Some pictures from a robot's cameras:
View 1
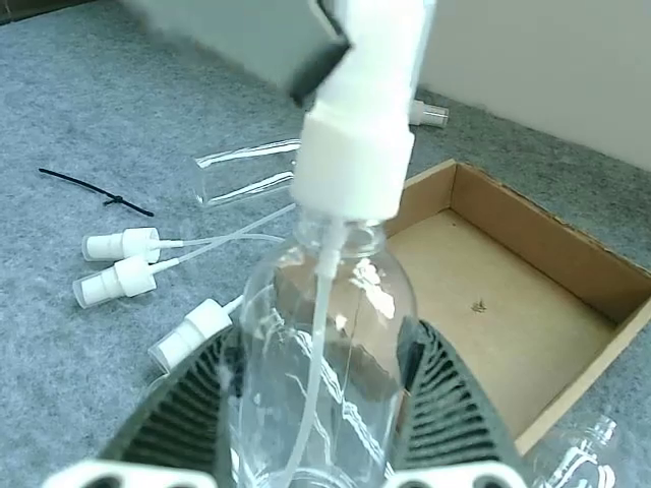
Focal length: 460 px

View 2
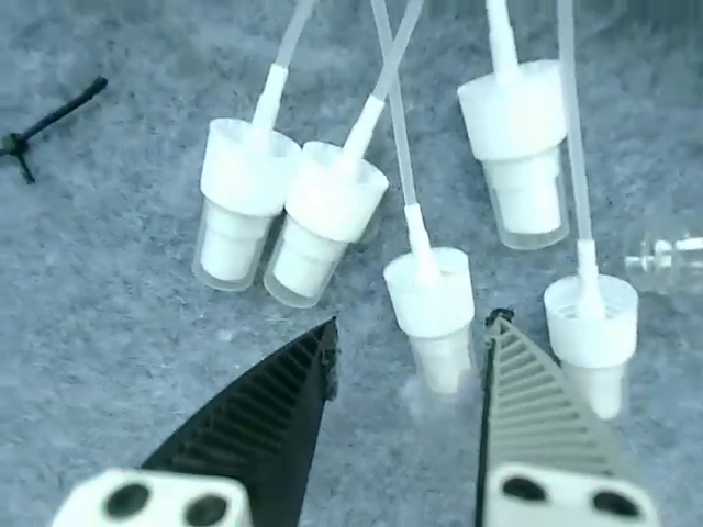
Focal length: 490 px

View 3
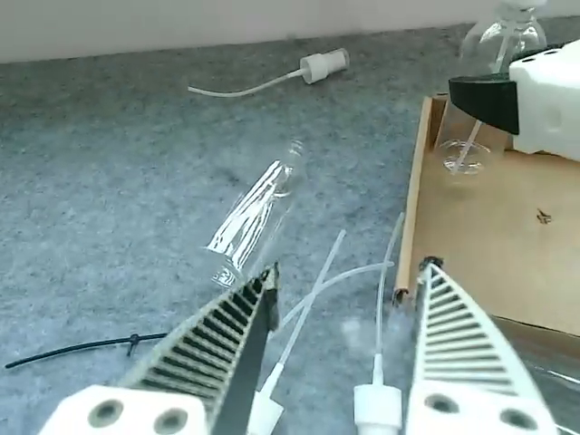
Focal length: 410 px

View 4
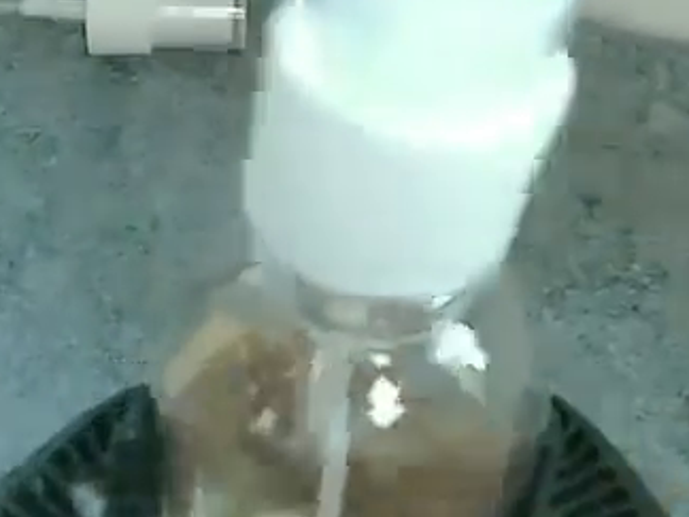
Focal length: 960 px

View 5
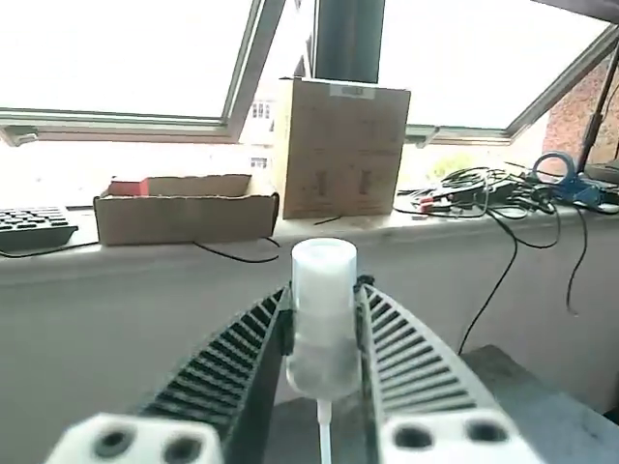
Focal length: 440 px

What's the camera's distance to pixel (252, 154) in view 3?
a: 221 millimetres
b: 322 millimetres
b: 322 millimetres
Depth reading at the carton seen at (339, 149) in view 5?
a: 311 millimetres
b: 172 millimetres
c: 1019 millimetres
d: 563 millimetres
d: 563 millimetres
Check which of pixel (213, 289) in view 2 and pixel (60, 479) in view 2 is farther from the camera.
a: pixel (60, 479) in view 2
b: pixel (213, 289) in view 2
a: pixel (60, 479) in view 2
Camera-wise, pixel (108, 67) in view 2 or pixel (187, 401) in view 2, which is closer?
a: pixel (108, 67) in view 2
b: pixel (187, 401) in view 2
a: pixel (108, 67) in view 2
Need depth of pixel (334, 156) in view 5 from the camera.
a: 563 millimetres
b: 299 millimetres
a: 563 millimetres
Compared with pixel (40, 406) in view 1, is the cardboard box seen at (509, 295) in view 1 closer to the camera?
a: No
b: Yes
a: No
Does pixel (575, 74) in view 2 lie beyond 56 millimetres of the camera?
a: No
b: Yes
b: Yes
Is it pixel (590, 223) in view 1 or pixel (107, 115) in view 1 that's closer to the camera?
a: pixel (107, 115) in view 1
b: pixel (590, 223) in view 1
b: pixel (590, 223) in view 1
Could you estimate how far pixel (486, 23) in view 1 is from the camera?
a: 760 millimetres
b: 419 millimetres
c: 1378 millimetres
b: 419 millimetres
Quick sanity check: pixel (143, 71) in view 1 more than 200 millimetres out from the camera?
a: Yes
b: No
a: Yes
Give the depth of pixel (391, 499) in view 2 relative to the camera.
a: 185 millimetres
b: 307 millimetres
a: 185 millimetres
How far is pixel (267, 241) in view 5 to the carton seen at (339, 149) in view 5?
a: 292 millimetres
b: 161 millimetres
b: 161 millimetres
